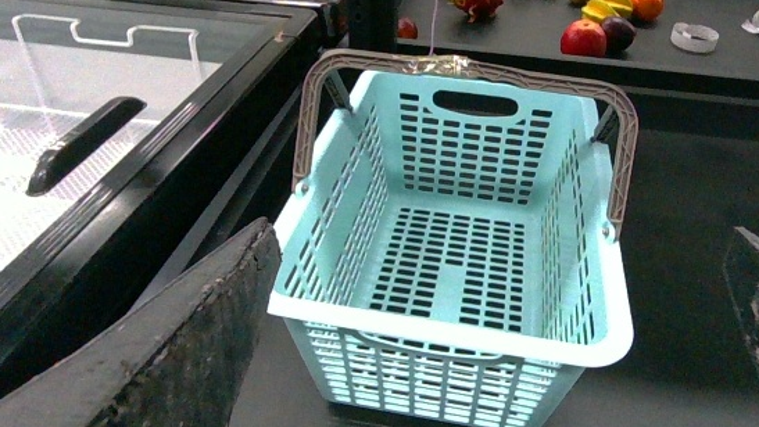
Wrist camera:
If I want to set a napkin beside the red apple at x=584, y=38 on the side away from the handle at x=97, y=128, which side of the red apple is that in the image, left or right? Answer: right
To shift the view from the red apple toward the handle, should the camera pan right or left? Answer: left
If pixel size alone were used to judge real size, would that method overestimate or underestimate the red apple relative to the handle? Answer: underestimate
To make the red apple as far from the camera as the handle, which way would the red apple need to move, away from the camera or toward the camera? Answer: toward the camera
